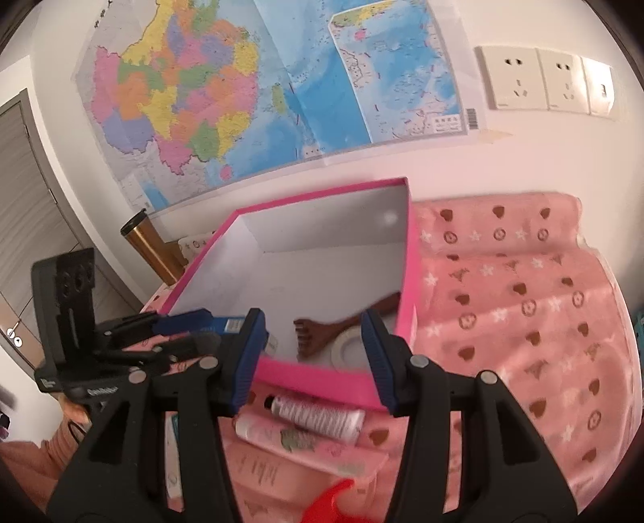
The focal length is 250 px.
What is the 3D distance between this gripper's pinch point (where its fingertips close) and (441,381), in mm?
78

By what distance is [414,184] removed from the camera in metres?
0.325

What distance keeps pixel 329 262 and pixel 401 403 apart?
0.325m

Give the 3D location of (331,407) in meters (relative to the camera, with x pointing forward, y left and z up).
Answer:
(0.209, -0.019, -0.152)

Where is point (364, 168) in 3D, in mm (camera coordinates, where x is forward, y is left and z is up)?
(340, -75, 121)

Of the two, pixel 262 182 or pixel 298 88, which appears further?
pixel 262 182

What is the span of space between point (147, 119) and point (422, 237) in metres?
0.601

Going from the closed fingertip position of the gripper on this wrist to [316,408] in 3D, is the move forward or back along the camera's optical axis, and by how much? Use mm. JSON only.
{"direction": "forward", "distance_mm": 81}

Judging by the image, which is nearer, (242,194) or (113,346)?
(113,346)

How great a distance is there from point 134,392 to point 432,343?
0.841 ft

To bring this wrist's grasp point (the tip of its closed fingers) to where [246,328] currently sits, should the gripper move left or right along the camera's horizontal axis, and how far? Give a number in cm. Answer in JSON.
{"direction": "left", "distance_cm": 2.9}

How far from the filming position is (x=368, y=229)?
357 mm

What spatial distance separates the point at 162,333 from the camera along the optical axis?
0.632 feet

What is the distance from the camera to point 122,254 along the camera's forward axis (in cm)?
107.9

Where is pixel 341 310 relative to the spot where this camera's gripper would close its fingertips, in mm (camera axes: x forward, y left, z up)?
(179, -36, -37)

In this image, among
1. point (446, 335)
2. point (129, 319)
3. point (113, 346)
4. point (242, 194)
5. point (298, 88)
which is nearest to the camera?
point (113, 346)

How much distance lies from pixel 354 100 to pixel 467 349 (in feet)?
1.052

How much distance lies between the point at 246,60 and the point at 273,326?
391mm

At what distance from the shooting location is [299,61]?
258 mm

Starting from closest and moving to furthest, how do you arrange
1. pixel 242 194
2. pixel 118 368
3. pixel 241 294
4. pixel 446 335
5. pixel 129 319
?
pixel 118 368 < pixel 129 319 < pixel 446 335 < pixel 241 294 < pixel 242 194

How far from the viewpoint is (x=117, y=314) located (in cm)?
113.6

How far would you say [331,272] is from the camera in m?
0.369

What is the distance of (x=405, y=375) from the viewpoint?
7.1 centimetres

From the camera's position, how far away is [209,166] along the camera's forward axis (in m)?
0.439

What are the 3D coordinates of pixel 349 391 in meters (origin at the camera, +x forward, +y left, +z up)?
(0.169, -0.029, -0.107)

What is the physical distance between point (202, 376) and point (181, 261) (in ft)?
2.026

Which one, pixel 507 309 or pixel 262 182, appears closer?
pixel 507 309
